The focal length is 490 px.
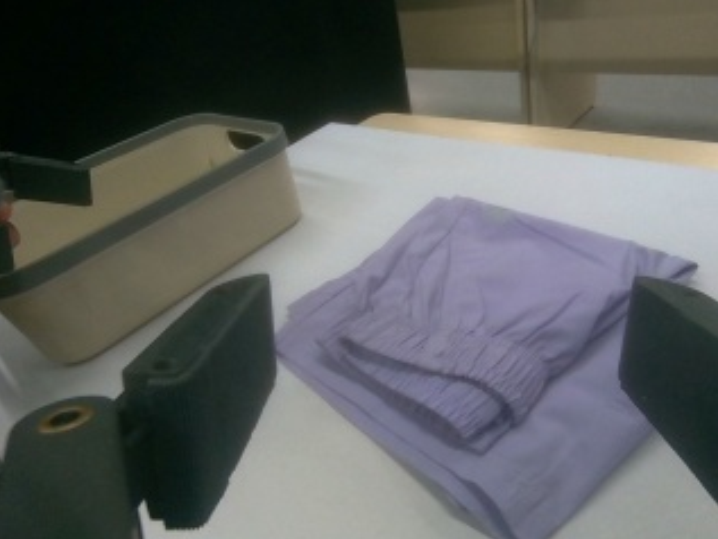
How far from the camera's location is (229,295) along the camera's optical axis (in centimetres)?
8.9

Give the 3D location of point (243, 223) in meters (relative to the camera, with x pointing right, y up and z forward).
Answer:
(-0.101, 0.041, 0.447)

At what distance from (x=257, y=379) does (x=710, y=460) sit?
0.075 metres

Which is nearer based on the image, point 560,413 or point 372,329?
point 560,413

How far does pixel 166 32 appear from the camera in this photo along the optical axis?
103.2 centimetres

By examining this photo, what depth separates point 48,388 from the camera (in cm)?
37.8

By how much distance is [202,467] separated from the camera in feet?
0.231

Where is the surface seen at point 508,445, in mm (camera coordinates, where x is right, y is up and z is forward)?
(72, -85, 232)

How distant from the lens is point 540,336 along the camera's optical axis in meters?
0.261

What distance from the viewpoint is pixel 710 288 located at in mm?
293

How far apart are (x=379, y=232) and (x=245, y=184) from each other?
0.403 feet

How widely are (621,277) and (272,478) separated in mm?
237

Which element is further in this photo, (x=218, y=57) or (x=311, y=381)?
(x=218, y=57)

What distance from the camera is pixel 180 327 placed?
0.080m

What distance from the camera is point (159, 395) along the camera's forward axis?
6.5 cm

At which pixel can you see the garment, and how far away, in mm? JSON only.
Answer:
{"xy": [490, 313], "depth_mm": 300}

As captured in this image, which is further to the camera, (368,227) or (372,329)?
(368,227)

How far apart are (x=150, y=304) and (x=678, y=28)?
1.505m
